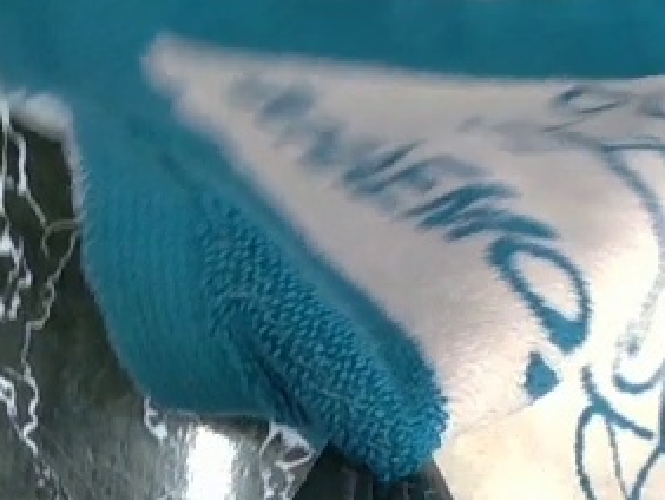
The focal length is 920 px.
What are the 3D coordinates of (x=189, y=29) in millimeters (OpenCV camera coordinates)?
(-49, -76, 331)

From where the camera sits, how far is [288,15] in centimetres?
34.9

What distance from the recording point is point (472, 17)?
37.5cm

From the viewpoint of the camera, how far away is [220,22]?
1.106 feet

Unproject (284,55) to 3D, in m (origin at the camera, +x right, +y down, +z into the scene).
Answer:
(-0.016, -0.067, 0.328)

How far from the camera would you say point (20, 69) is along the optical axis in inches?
13.05

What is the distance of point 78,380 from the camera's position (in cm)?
34.8

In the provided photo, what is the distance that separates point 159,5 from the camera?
13.31 inches

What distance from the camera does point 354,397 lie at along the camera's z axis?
0.413 feet

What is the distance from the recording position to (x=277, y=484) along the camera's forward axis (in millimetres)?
374

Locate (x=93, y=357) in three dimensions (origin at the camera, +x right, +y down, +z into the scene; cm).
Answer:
(-8.9, 4.1, 34.9)

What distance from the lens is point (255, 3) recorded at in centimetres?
35.0
